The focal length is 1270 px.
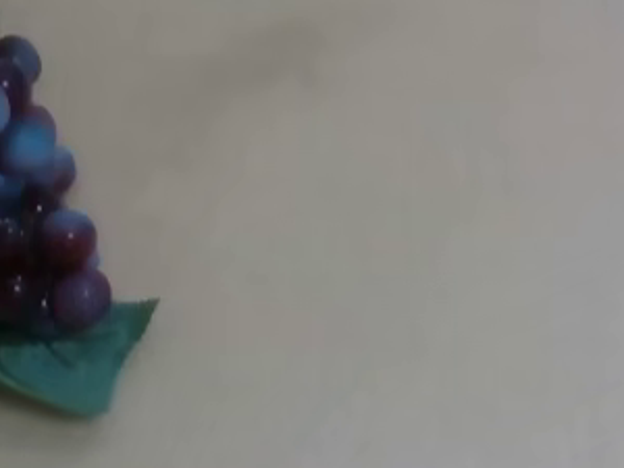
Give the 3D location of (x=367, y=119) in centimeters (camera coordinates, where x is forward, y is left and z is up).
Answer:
(46.2, -2.0, 4.1)

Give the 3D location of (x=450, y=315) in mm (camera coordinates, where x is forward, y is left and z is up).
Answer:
(417, -45, -26)

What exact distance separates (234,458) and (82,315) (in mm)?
64

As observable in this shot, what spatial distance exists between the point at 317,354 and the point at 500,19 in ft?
0.522

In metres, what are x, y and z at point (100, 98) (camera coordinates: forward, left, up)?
(0.467, 0.078, 0.050)

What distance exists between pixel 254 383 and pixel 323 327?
1.18 inches

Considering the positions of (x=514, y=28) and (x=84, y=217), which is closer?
(x=84, y=217)

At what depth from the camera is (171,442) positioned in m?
0.392

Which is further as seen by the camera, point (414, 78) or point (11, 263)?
point (414, 78)

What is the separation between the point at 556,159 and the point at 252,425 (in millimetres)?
146

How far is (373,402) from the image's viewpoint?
400mm

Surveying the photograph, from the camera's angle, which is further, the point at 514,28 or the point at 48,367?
the point at 514,28

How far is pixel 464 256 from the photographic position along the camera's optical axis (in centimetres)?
42.9

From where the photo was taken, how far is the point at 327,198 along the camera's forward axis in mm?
443

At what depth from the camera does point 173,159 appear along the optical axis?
45.2 cm

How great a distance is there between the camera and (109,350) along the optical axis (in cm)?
40.5

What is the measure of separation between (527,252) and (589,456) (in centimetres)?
7.4

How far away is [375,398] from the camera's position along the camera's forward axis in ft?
1.314

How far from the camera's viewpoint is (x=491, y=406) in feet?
1.310

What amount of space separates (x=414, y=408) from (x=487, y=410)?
22 millimetres

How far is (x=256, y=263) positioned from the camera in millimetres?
428
